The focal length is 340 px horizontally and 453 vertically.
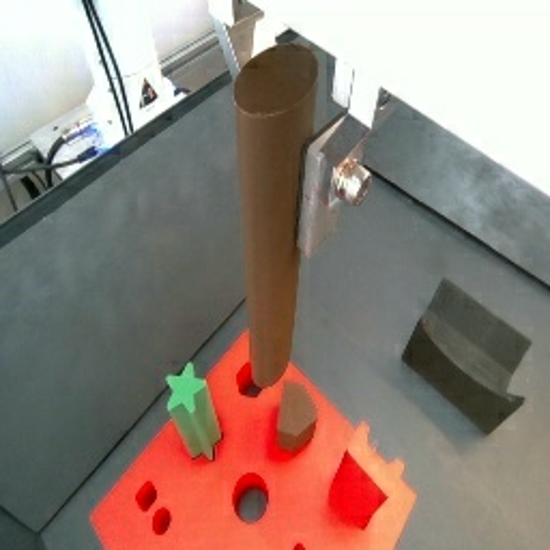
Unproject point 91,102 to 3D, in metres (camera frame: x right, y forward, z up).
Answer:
(-0.313, 0.589, 0.233)

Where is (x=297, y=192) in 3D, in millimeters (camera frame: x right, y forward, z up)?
(10, 121, 23)

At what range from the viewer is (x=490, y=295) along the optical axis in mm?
503

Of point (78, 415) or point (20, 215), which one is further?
point (78, 415)

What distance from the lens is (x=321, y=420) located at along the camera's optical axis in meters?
0.369

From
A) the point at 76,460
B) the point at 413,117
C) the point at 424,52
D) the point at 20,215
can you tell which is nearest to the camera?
the point at 424,52

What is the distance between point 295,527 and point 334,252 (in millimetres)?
320

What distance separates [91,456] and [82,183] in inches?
9.40

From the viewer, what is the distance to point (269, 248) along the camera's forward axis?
0.451 feet

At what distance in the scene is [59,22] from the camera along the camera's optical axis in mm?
725

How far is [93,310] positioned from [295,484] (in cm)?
26.9

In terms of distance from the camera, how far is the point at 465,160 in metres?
0.553

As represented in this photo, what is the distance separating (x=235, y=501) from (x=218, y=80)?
16.35 inches

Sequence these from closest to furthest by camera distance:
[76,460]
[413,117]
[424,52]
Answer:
[424,52] → [76,460] → [413,117]

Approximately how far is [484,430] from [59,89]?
952mm

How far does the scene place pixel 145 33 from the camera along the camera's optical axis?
53.4 centimetres

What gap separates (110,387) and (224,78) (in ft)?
1.163

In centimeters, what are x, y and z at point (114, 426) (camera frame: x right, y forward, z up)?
(-18.5, 40.4, -13.5)

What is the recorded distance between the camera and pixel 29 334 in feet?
1.163

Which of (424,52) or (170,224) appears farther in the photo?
(170,224)

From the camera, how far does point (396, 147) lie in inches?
23.89

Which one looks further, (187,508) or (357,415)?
(357,415)

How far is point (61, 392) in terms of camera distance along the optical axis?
37.2cm
